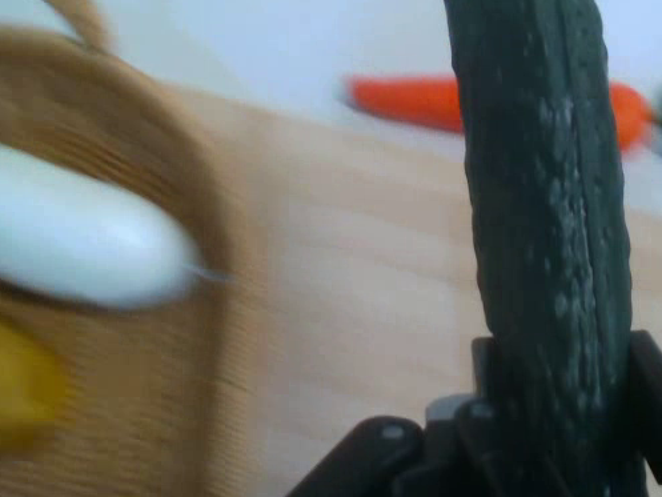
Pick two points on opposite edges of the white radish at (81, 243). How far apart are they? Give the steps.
Physical size ≈ 5.8 cm
Edge pixels: (61, 299), (103, 182)
Size in pixels = √((103 - 61)² + (299 - 182)²) = 124 px
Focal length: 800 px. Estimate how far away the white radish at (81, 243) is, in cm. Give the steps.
Depth = focal length × physical size / size in pixels = 800 × 5.8 / 124 = 37.4 cm
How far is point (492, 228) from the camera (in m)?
0.15
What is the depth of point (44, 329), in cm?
40.2
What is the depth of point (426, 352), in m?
0.42
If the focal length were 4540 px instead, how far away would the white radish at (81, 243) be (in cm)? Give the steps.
Depth = focal length × physical size / size in pixels = 4540 × 5.8 / 124 = 212.4 cm
